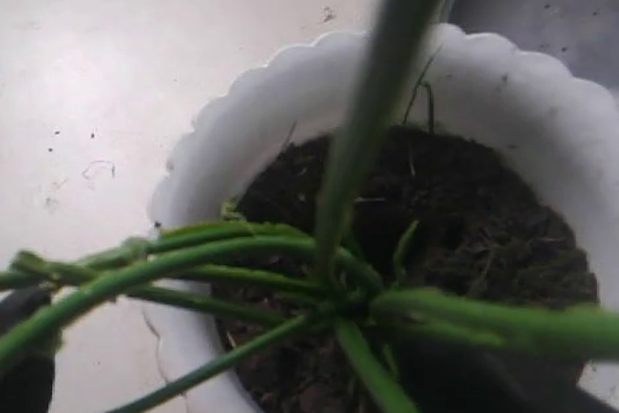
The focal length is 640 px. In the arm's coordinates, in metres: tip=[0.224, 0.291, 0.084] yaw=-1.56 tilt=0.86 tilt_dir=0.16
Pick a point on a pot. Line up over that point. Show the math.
Pot: at (556, 127)
Going straight down, the gripper lands at: (278, 406)
Gap right in the picture ~ 0.078 m
Gap up in the picture ~ 0.056 m
Picture right, in the arm's axes = (cos(yaw), sin(yaw)) = (cos(-1.56), sin(-1.56)) = (0.011, -1.000)
Picture up, in the arm's axes = (-sin(yaw), cos(yaw)) = (1.000, 0.011)
Move = gap right * picture right + gap up * picture up = 0.078 * (0.011, -1.000) + 0.056 * (1.000, 0.011) = (0.057, -0.077) m
New position = tip + move = (0.224, 0.291) + (0.057, -0.077) = (0.281, 0.214) m
Length of the move = sqrt(0.057**2 + (-0.077)**2) = 0.096 m
Lined up to begin with (within 0.02 m)? 0.096 >= 0.02, so no
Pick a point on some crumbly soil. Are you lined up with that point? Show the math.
Crumbly soil: at (487, 242)
Going straight down, the gripper lands at: (278, 406)
Gap right in the picture ~ 0.060 m
Gap up in the picture ~ 0.032 m
Picture right, in the arm's axes = (cos(yaw), sin(yaw)) = (cos(-1.56), sin(-1.56)) = (0.011, -1.000)
Picture up, in the arm's axes = (-sin(yaw), cos(yaw)) = (1.000, 0.011)
Move = gap right * picture right + gap up * picture up = 0.060 * (0.011, -1.000) + 0.032 * (1.000, 0.011) = (0.033, -0.060) m
New position = tip + move = (0.224, 0.291) + (0.033, -0.060) = (0.257, 0.231) m
Length of the move = sqrt(0.033**2 + (-0.060)**2) = 0.068 m
Lined up (within 0.02 m)? 0.068 >= 0.02, so no
